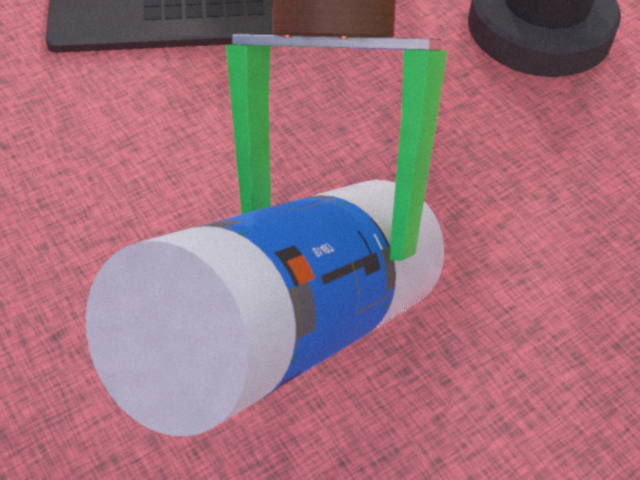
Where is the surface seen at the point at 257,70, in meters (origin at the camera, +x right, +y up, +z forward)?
(-0.036, 0.098, 0.538)

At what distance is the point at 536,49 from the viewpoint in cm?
82.0

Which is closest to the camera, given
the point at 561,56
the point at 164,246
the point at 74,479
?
the point at 164,246

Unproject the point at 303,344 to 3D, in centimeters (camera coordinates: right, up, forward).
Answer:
(-0.8, -4.9, 43.1)

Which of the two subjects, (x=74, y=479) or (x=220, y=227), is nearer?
(x=220, y=227)

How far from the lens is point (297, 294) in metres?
0.425

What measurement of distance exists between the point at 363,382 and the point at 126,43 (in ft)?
1.294

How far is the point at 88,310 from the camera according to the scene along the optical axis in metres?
0.424

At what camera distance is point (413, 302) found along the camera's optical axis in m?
0.574

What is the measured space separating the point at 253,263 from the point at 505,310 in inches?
12.74

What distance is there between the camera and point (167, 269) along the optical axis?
0.398 metres

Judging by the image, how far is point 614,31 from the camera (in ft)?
2.753

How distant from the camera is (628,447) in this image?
620mm

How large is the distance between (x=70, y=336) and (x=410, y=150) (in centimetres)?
30.0

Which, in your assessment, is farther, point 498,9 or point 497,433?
point 498,9

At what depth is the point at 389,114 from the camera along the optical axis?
0.807 m

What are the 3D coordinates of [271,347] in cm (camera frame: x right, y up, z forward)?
(-2.1, -4.7, 40.3)

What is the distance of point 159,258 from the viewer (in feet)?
1.310

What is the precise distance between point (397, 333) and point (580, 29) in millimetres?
354

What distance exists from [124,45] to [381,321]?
17.09 inches

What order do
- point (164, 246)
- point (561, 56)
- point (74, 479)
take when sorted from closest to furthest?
point (164, 246), point (74, 479), point (561, 56)

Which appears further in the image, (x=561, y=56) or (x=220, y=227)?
(x=561, y=56)

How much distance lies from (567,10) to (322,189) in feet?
0.914
